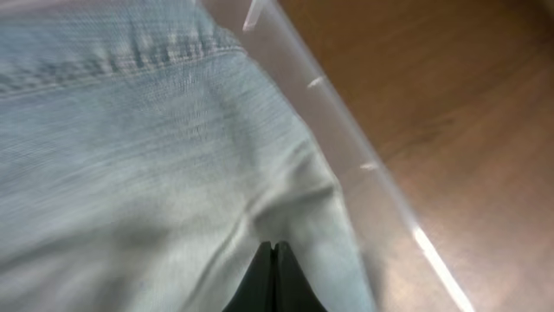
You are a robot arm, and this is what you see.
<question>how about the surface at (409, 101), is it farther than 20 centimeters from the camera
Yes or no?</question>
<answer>yes</answer>
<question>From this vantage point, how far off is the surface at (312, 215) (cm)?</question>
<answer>26.9</answer>
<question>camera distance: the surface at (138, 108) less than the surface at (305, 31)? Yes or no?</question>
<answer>yes</answer>
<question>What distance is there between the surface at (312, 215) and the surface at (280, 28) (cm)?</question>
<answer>20.5</answer>
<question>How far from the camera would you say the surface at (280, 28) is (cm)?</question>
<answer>31.1</answer>
